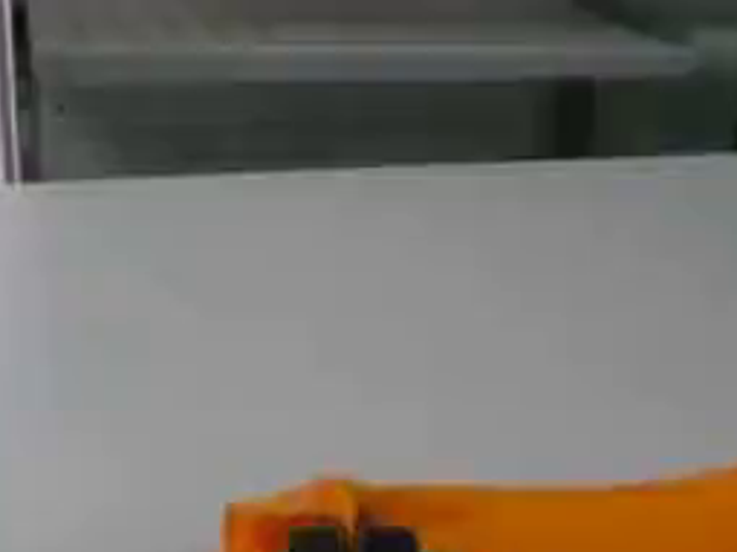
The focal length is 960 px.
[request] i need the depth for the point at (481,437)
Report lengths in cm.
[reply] 36.6 cm
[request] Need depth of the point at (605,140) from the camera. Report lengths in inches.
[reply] 64.0 in
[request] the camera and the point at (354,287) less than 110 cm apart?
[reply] yes
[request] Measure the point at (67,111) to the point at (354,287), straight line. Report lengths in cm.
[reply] 106.8 cm
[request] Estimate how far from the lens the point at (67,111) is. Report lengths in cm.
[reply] 140.6 cm
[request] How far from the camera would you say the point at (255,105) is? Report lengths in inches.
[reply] 59.2 in
